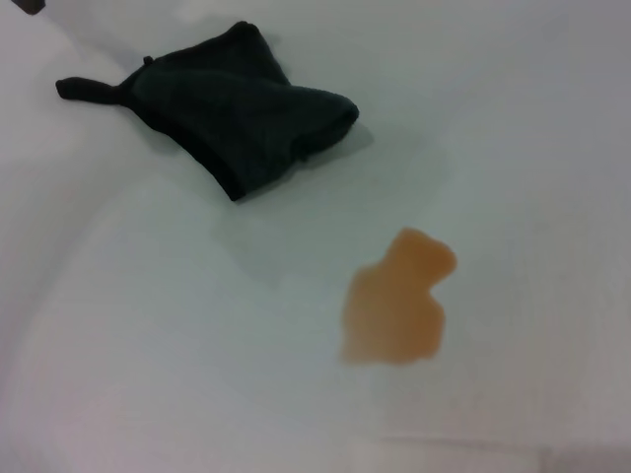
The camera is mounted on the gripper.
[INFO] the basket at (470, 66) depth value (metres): no basket in view
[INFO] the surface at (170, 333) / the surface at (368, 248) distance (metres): 0.106
